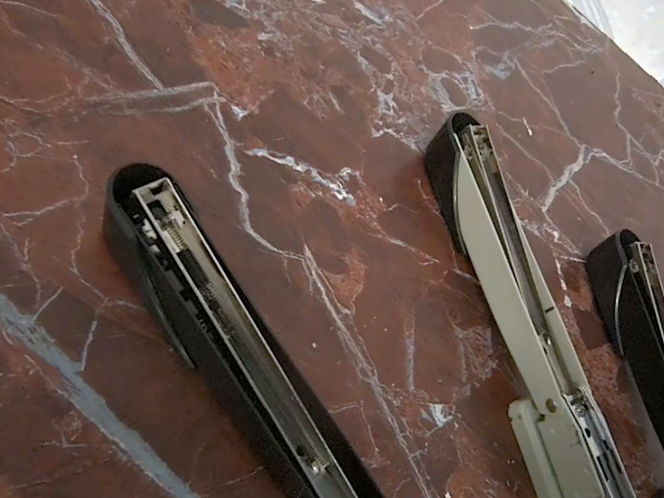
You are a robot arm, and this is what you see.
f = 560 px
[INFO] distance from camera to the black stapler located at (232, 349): 7.3 in
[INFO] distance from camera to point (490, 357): 10.8 in
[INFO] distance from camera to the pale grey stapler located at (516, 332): 10.4 in
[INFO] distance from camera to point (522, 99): 14.9 in
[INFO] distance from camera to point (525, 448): 10.1 in
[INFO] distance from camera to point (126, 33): 9.9 in
